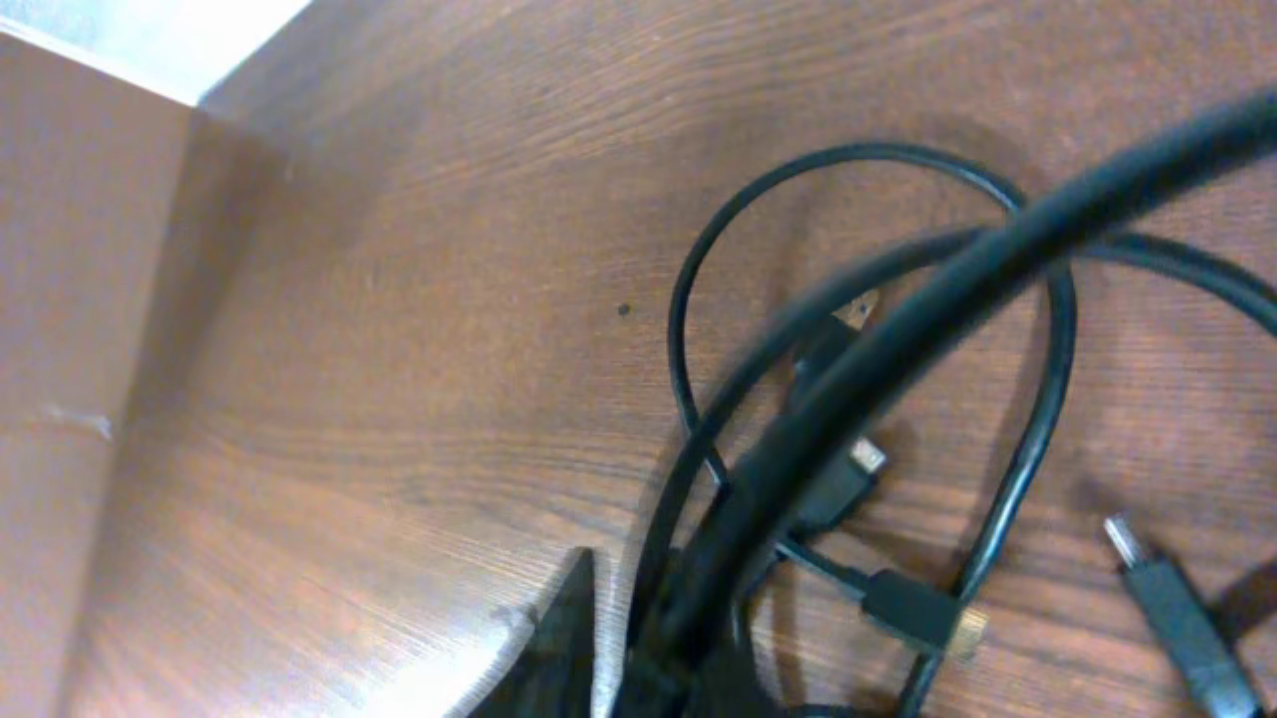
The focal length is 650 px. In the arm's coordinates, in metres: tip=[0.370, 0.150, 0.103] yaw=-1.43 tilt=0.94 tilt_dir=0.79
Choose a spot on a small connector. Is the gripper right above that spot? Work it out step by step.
Small connector: pixel (1160, 587)
Spot straight below the gripper: (880, 570)
Error right in the picture ≈ 0.057 m
Error up in the picture ≈ -0.001 m
Picture right, in the arm's axes = (cos(yaw), sin(yaw)) = (cos(-1.43), sin(-1.43)) = (0.140, -0.990)
Picture up, in the arm's axes = (-sin(yaw), cos(yaw)) = (0.990, 0.140)
Move = error right × picture right + error up × picture up = 0.057 × (0.140, -0.990) + (-0.001) × (0.990, 0.140) = (0.007, -0.057) m
New position = tip + move = (0.370, 0.150) + (0.007, -0.057) = (0.377, 0.093) m
Length of the move = √(0.007² + (-0.057)²) = 0.057 m
Lined up (within 0.02 m)? 0.057 ≥ 0.02, so no
